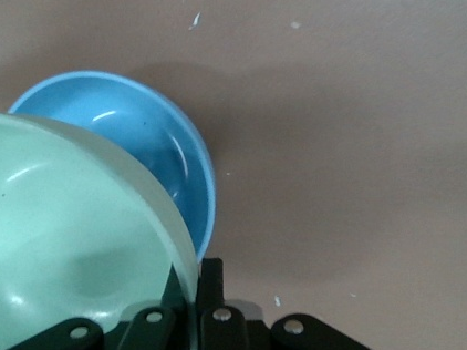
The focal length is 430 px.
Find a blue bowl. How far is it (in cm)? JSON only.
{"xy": [109, 104], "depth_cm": 23.7}
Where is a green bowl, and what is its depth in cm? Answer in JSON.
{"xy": [16, 224], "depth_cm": 17.9}
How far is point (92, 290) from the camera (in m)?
0.184
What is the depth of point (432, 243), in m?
0.237
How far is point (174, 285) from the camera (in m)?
0.137
